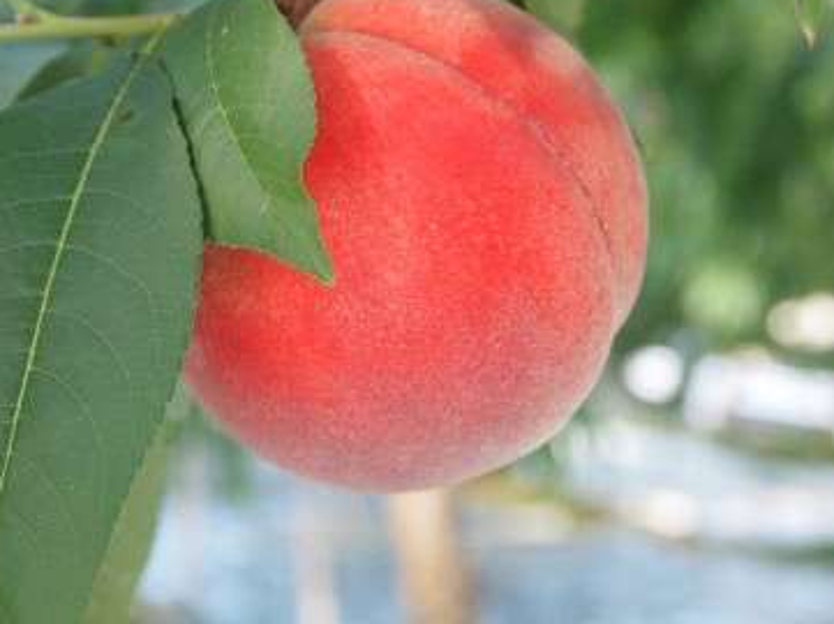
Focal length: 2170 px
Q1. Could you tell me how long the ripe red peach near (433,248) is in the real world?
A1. About 2.8 inches.

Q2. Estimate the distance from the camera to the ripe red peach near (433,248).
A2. About 12.0 inches.

